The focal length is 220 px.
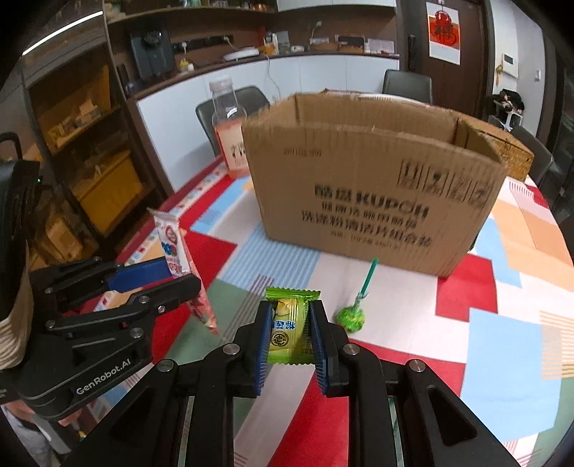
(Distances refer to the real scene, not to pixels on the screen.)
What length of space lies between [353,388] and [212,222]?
1.029ft

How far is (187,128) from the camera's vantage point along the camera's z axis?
0.87m

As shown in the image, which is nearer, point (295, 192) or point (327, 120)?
point (295, 192)

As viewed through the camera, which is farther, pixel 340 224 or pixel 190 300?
pixel 340 224

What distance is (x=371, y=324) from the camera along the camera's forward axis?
198 mm

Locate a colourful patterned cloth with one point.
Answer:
(502, 341)

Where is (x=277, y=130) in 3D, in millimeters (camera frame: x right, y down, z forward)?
(-10, -94, 160)

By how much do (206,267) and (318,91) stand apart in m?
2.04

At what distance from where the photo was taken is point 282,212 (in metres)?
0.23

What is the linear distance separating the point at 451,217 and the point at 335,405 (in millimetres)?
190

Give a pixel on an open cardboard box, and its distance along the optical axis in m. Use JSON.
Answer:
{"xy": [369, 190], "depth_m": 0.171}

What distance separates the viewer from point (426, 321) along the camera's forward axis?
7.39 inches

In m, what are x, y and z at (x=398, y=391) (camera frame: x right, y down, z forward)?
(0.039, 0.052, 0.061)

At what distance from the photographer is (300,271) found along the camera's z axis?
0.822 ft

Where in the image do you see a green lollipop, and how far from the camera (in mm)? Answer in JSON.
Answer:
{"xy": [351, 317], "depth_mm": 185}

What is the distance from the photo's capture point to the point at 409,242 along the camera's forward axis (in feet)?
0.64

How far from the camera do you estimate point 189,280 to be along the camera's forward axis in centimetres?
13.1

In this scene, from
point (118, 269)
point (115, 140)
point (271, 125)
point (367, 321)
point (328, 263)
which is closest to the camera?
point (118, 269)

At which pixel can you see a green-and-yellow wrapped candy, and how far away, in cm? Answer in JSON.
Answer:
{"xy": [288, 323], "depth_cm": 10.7}

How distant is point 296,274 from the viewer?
249 mm

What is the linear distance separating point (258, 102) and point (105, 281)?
0.98 meters
